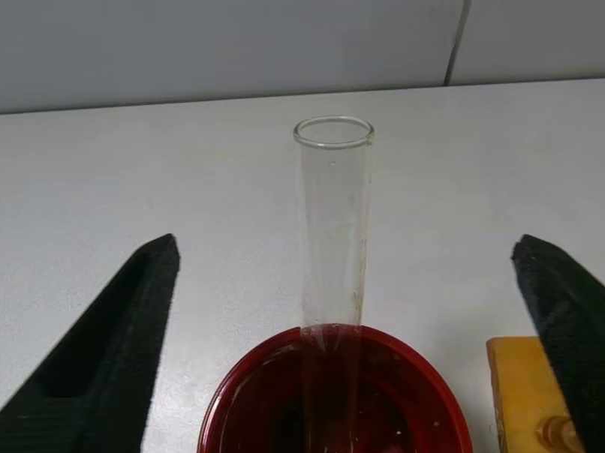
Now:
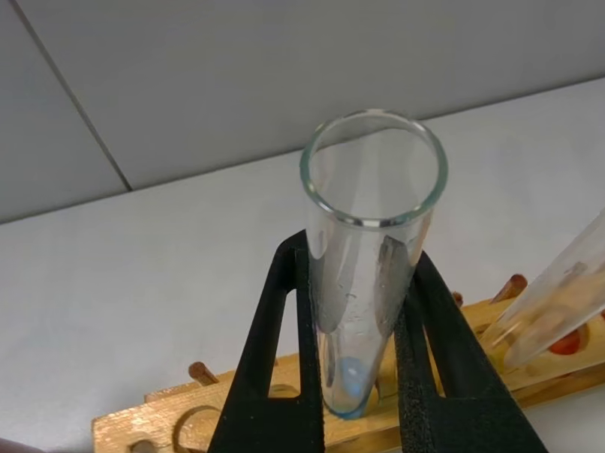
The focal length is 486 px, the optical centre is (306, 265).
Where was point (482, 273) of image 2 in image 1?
out of view
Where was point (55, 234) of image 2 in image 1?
[335, 117]
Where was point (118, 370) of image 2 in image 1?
[419, 294]
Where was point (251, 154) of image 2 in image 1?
[590, 63]
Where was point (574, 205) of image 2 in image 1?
out of view
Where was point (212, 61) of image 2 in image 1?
out of view
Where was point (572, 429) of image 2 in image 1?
out of view
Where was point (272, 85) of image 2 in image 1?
out of view
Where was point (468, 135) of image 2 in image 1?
out of view
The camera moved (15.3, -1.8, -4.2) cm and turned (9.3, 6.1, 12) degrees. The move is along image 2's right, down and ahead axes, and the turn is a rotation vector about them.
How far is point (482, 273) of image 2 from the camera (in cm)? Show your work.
In image 1: out of view, so can't triangulate
Estimated depth ≈ 30.8 cm
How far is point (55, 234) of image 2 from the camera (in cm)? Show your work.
In image 1: (335, 117)
Lens distortion: small
Corrected for the turn = (335, 117) rotated by (-9.3, -6.1, -12) degrees = (261, 202)
Shift in x = 261 − 55 = 206 px
Pixels from centre = 261 − 306 = -45 px
Depth = (focal length × move right − pixels from centre × move ahead) ÷ shift = (486 × 15.3 − (-45) × (-4.2)) ÷ 206 = (7435.8 − 189) ÷ 206 = 7246.8 ÷ 206 = 35.2 cm
